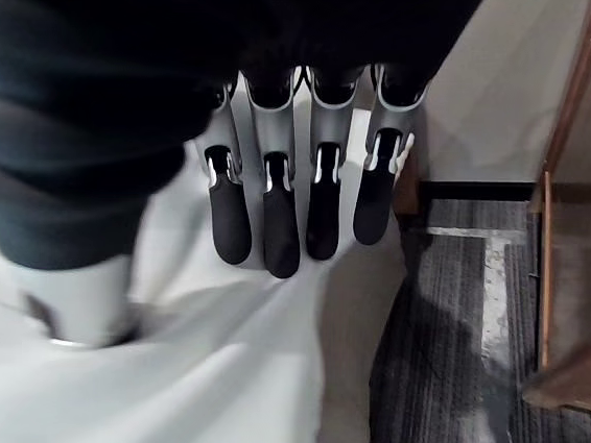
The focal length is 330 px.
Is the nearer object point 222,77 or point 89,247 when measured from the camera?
point 222,77

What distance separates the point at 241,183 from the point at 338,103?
53mm

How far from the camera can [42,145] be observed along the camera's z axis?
0.065 meters

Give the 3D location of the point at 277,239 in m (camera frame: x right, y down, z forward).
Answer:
(-0.009, 0.009, 0.156)

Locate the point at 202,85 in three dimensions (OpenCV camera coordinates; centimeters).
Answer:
(-1.9, -2.7, 6.8)

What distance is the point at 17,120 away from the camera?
71mm

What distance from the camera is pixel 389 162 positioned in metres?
0.138

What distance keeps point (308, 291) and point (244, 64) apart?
136mm

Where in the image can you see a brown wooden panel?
(578, 238)

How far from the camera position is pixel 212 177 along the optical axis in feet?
0.466

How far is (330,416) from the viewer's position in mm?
190

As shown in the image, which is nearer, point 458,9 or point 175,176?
point 458,9

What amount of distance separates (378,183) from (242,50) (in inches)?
3.64

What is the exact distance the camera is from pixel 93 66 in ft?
0.178

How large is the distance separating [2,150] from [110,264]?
62mm

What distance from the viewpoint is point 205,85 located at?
68 mm

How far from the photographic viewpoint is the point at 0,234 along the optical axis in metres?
0.108
